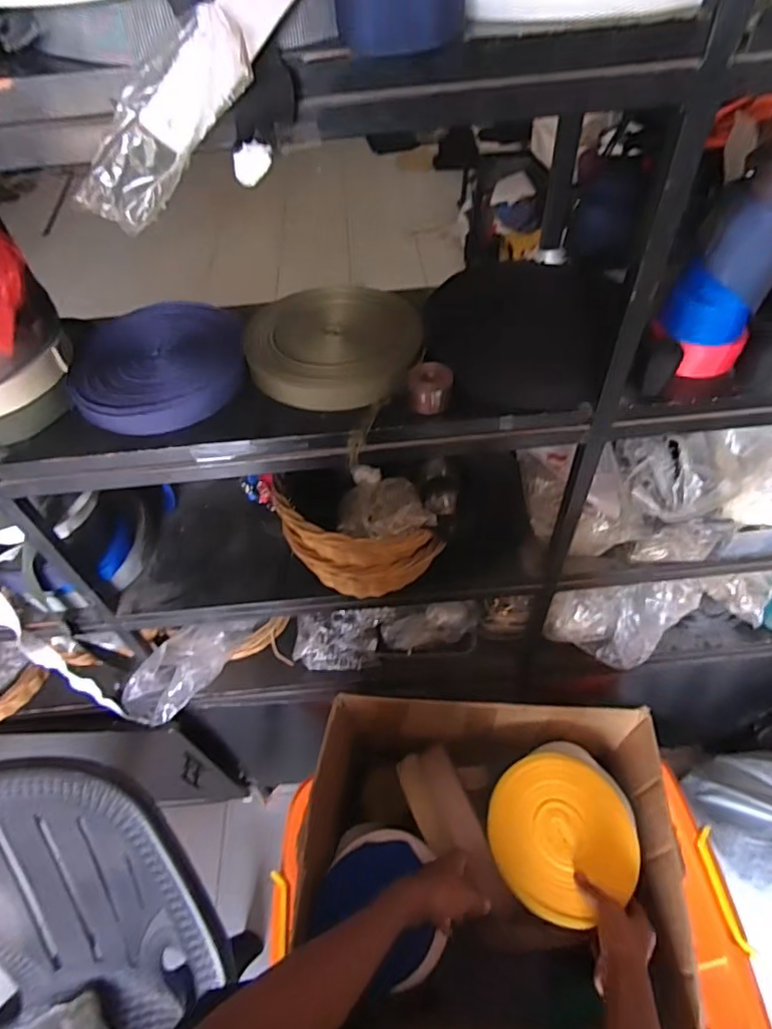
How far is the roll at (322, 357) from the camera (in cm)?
54.8
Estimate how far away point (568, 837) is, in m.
0.688
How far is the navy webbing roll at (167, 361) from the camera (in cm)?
54.7
